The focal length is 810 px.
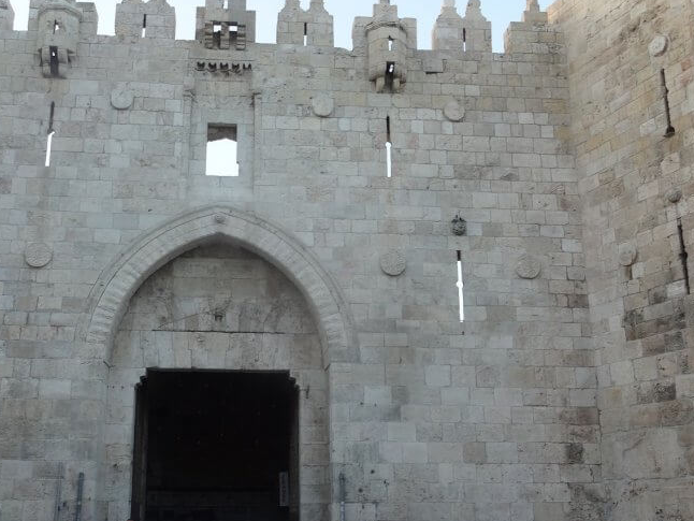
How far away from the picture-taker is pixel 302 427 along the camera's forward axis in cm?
1358

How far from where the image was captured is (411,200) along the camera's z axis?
14.3 m

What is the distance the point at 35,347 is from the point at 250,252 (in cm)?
401

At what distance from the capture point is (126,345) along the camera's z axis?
1354 cm

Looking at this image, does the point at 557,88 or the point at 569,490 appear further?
the point at 557,88

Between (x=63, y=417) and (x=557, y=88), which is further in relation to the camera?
(x=557, y=88)

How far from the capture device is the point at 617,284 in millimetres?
13468

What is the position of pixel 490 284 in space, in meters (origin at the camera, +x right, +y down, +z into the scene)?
(2.43, 0.41, 14.01)

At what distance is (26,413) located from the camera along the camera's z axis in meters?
12.2

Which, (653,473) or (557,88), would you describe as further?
(557,88)

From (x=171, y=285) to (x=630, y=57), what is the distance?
862 cm

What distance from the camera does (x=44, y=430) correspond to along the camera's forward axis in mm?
12173

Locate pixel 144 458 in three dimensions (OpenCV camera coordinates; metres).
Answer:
(-3.81, 3.72, 14.86)

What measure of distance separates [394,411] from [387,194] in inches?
149

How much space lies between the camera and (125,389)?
523 inches

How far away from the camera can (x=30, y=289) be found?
42.0ft

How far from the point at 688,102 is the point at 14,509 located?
11865mm

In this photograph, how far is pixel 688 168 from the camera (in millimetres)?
12469

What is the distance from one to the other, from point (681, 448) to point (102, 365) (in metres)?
8.75

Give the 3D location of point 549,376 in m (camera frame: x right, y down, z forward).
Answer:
(3.33, 1.93, 13.60)

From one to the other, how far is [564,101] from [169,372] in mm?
8731
